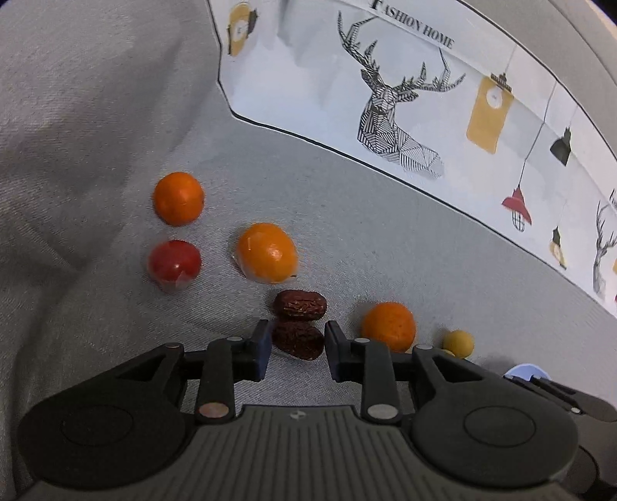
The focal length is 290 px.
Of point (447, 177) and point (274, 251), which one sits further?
point (447, 177)

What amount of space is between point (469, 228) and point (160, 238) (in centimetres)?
32.5

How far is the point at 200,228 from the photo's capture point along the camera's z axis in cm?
20.2

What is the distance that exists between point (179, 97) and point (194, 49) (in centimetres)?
4.1

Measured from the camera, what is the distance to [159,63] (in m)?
0.144

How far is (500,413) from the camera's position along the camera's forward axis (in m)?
0.050

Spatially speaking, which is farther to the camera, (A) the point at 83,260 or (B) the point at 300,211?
(B) the point at 300,211

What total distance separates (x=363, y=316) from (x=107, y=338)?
0.586 feet

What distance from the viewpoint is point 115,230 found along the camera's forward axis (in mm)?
172

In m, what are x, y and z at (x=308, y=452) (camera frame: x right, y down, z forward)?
(0.001, 0.039, 0.048)

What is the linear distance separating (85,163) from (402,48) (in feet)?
1.254

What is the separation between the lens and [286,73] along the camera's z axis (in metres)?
0.308

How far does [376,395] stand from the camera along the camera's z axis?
2.62 inches

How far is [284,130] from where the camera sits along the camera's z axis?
28.0 centimetres

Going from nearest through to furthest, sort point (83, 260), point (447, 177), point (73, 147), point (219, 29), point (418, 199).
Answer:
point (73, 147) < point (83, 260) < point (219, 29) < point (418, 199) < point (447, 177)

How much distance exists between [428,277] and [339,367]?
7.05 inches

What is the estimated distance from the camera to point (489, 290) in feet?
0.868

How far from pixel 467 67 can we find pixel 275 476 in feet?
1.523

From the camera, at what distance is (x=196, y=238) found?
0.648 ft

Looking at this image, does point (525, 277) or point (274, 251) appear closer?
point (274, 251)

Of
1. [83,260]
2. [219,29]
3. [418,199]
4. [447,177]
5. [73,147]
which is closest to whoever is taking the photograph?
[73,147]

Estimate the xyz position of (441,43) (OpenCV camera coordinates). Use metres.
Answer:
(0.193, -0.294, 0.278)

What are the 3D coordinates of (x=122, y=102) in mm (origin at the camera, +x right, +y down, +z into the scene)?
(-106, -91, 127)
